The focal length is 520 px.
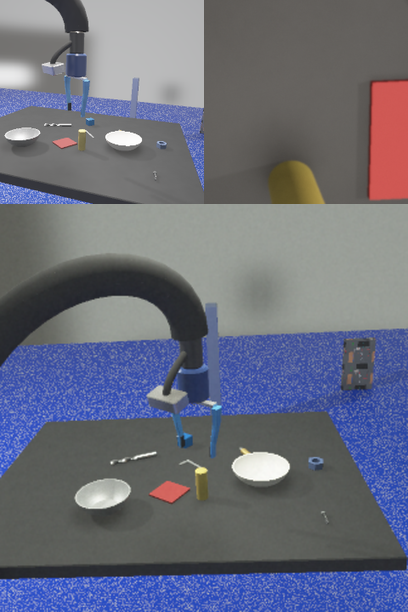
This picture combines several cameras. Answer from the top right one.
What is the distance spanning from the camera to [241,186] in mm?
281

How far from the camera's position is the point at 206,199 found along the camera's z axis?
280mm

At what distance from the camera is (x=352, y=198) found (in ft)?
0.960

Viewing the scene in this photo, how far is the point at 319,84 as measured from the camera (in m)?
0.273
